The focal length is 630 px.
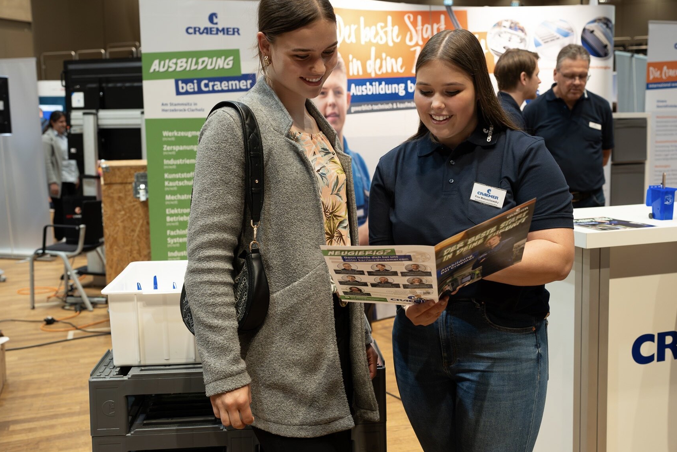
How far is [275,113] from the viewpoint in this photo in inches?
51.3

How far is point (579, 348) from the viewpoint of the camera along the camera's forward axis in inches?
86.9

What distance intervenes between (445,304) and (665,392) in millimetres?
1498

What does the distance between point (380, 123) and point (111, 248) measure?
7.26ft

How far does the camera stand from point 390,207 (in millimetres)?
1498

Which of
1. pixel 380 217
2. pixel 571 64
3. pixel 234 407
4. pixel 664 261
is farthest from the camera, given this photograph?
pixel 571 64

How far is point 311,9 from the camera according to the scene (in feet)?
4.04

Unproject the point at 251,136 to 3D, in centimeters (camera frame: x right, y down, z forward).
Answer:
(-17, -17, 124)

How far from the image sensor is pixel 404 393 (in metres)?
1.52

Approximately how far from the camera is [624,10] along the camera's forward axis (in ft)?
49.9

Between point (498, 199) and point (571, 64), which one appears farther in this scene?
point (571, 64)

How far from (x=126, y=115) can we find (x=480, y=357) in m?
4.93

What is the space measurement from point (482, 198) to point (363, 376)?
469 millimetres

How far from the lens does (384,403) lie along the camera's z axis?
1.75 m

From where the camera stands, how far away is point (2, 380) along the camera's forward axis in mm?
4008

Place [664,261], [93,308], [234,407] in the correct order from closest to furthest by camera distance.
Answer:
1. [234,407]
2. [664,261]
3. [93,308]

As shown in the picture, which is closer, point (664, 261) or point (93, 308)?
point (664, 261)

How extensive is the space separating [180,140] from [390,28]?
1832 mm

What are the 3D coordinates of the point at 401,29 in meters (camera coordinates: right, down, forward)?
(0.48, -1.49, 4.79)

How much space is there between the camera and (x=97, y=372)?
1786 millimetres

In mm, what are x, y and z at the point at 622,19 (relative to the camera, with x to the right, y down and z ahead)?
(6946, -5056, 15218)

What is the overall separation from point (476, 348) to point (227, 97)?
308cm

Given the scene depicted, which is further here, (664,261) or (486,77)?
(664,261)
